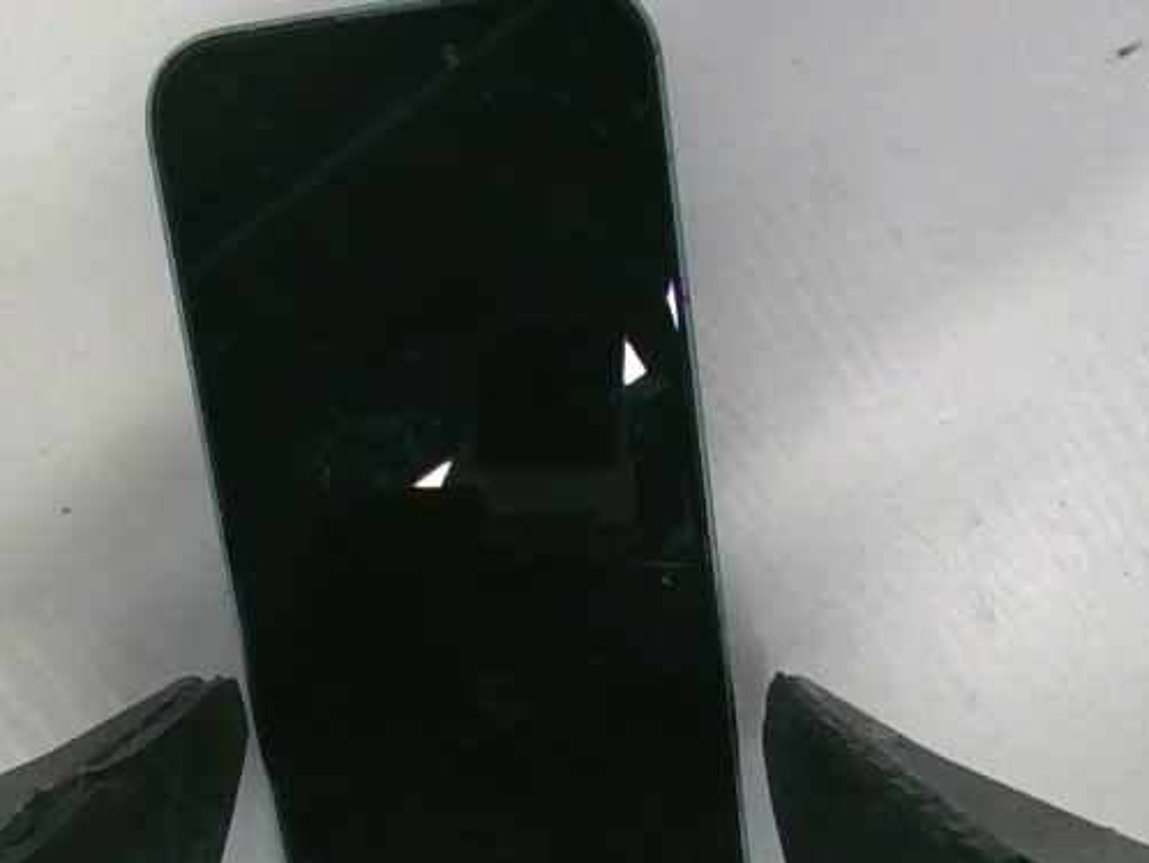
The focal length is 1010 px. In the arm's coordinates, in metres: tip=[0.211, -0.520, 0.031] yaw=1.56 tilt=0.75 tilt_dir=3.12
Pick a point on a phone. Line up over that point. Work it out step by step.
Phone: pixel (418, 162)
Where the gripper would land: (498, 684)
Offset right in the image ≈ -0.011 m
Offset up in the image ≈ 0.074 m
Image right, in the arm's axes = (cos(yaw), sin(yaw)) = (cos(1.56), sin(1.56)) = (0.011, 1.000)
Image up, in the arm's axes = (-sin(yaw), cos(yaw)) = (-1.000, 0.011)
Move = offset right × image right + offset up × image up = -0.011 × (0.011, 1.000) + 0.074 × (-1.000, 0.011) = (-0.074, -0.010) m
New position = tip + move = (0.211, -0.520) + (-0.074, -0.010) = (0.137, -0.530) m
Length of the move = √((-0.074)² + (-0.010)²) = 0.075 m
Lined up already (within 0.02 m)? 0.075 ≥ 0.02, so no
